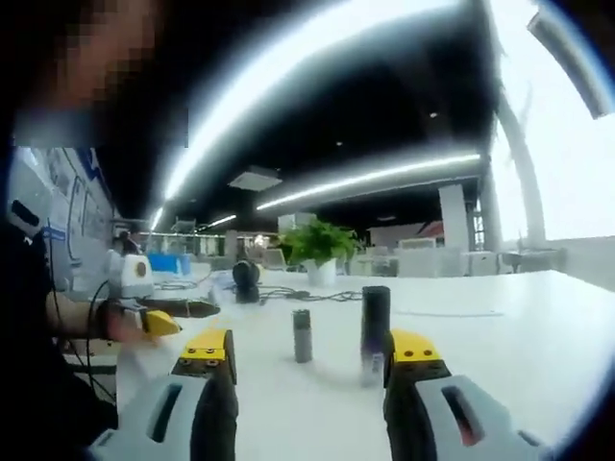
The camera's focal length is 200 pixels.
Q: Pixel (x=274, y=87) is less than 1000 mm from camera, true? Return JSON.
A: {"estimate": false}
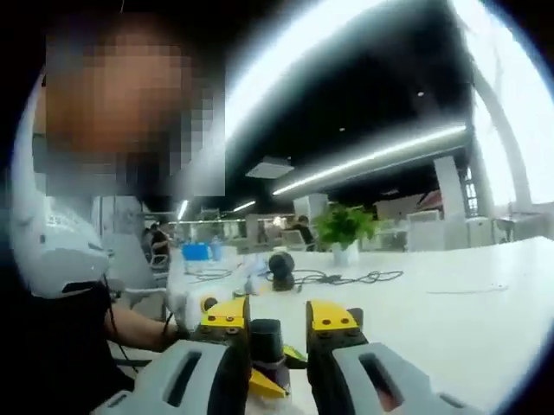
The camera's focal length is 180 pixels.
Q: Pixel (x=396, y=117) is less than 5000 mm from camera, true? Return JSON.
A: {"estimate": true}
